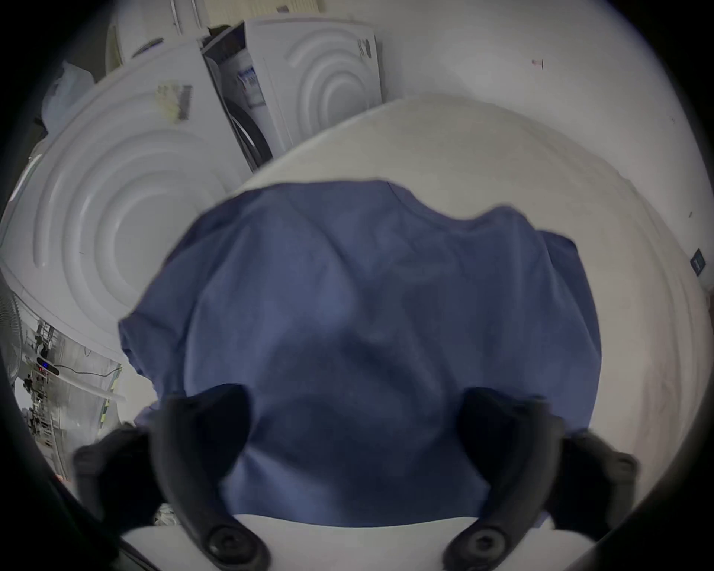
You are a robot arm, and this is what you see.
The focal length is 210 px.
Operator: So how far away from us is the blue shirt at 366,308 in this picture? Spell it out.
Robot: one hundred thirty-three millimetres
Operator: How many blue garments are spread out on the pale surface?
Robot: One garment.
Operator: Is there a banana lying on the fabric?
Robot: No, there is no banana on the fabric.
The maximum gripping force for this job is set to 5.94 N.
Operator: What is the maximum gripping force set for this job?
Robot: 5.94 N.
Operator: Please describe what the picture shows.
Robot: A wide-angle view shows a blue garment spread on a pale surface between two dark gripper parts, with white appliance-like panels bearing curved ridges in the background.
